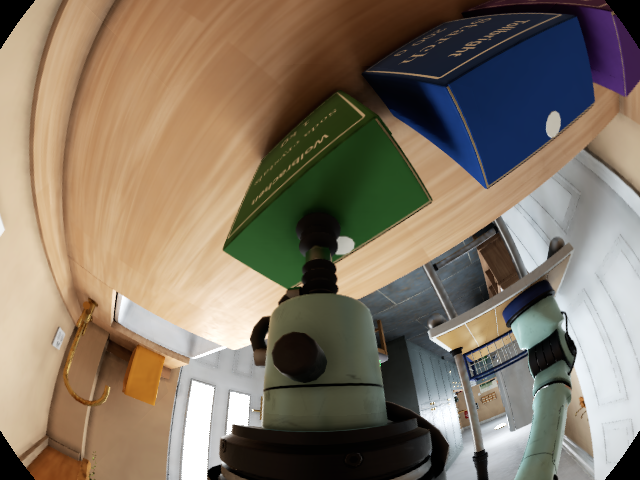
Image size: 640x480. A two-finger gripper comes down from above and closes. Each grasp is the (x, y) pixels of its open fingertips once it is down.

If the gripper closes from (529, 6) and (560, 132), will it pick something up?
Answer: Yes

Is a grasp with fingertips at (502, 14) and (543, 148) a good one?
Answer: Yes

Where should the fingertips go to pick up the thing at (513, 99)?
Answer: [[498, 11], [544, 150]]

